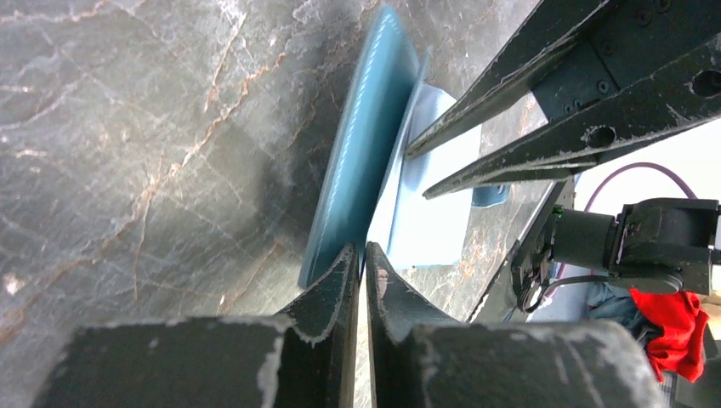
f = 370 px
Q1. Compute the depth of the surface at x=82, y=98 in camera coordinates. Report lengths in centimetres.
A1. about 9 centimetres

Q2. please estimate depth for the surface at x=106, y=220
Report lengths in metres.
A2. about 0.10 metres

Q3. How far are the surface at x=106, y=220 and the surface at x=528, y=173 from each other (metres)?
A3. about 0.18 metres

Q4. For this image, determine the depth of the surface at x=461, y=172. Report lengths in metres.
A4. about 0.17 metres

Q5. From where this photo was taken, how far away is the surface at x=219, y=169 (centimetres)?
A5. about 12 centimetres

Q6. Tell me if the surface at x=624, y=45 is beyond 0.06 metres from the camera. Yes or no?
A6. yes

